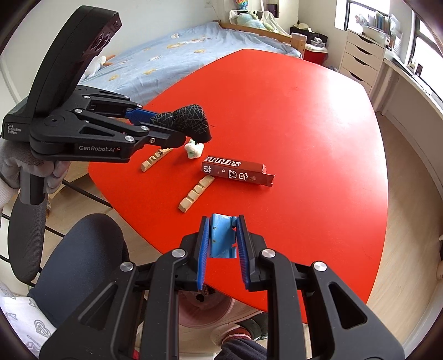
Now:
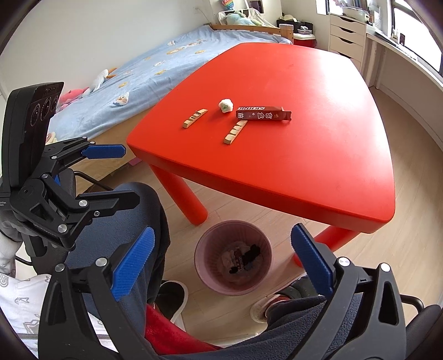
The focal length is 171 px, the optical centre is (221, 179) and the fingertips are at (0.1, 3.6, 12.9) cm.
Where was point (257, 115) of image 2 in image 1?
[227, 173]
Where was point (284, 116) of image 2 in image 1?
[263, 180]
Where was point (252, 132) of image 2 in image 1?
[217, 196]
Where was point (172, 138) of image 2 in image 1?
[126, 182]
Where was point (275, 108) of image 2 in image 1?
[254, 168]
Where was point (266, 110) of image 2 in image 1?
[240, 168]
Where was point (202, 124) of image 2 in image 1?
[162, 169]
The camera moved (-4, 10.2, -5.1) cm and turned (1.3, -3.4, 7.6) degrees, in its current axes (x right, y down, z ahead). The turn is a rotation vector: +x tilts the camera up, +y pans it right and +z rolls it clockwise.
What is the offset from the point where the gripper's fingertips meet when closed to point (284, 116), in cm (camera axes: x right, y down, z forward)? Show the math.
Match in image 1: (263, 180)
Lens distortion: too large to triangulate
Depth ≈ 25.5 cm
Right of the camera ≈ 10.4 cm
Down from the camera ≈ -10.4 cm
From the fingertips = (right, down, depth) − fingertips = (10.4, -10.4, 25.5) − (0.1, 3.6, 12.9) = (10.3, -14.0, 12.6) cm
Between the fingers? no
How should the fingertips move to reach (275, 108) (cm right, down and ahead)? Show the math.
Match in image 1: (254, 168)
Lens distortion: too large to triangulate
Depth ≈ 25.8 cm
Right of the camera ≈ 9.1 cm
Down from the camera ≈ -11.8 cm
From the fingertips = (right, down, depth) − fingertips = (9.1, -11.8, 25.8) − (0.1, 3.6, 12.9) = (9.0, -15.4, 12.9) cm
Between the fingers? no
